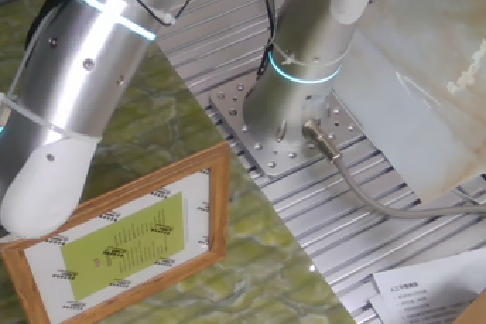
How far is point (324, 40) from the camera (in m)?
1.00
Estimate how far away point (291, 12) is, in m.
1.00
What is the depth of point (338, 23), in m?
0.97
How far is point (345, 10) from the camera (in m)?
0.94
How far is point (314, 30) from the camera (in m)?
0.99
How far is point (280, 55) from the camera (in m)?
1.07
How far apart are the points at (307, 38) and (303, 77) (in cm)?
8.2
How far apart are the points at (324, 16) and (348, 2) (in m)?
0.05
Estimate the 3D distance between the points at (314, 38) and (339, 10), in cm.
6.7
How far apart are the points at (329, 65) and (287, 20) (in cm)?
10.7
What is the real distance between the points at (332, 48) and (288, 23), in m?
0.08
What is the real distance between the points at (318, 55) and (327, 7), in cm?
9.8
